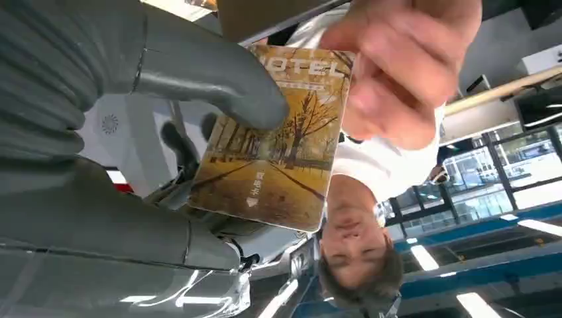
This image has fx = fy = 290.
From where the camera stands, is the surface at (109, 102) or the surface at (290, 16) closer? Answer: the surface at (290, 16)
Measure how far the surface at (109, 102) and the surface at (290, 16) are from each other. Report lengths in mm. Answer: 1394 mm
